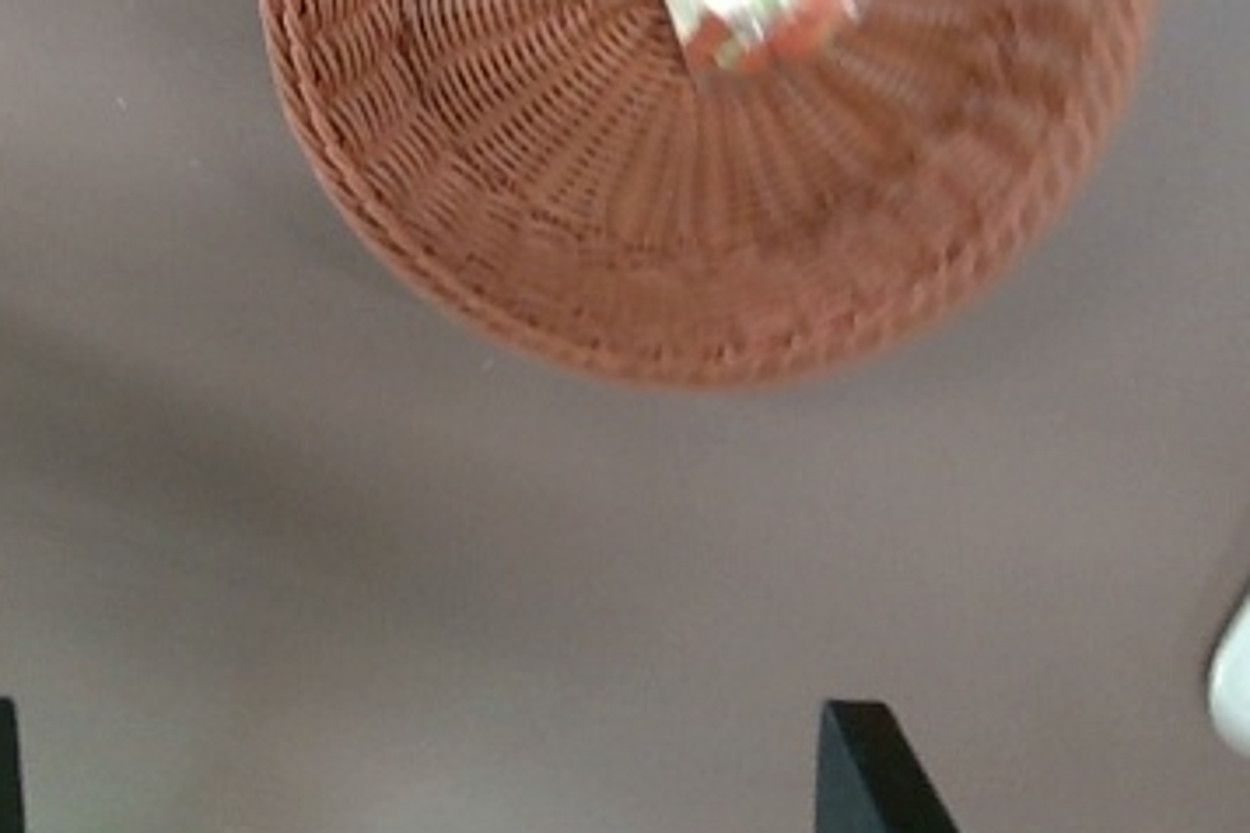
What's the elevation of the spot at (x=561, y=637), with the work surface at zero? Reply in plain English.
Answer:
Its height is 0.0 cm.
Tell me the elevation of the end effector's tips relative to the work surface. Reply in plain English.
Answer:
The drop is 37.8 cm.
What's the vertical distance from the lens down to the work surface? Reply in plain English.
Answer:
The camera is at 51.3 cm.
